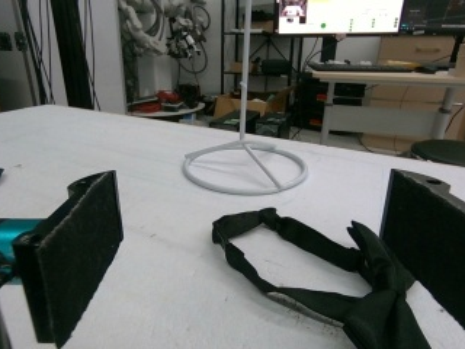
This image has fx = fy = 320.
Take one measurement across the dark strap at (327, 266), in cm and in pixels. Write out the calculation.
Real size ≈ 12.5 cm
Endpoints: (236, 214), (413, 317)
Size in pixels = √((413 - 236)² + (317 - 214)²) = 205 px
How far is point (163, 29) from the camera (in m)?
2.99
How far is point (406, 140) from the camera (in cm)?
233.9
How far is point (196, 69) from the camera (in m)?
3.57
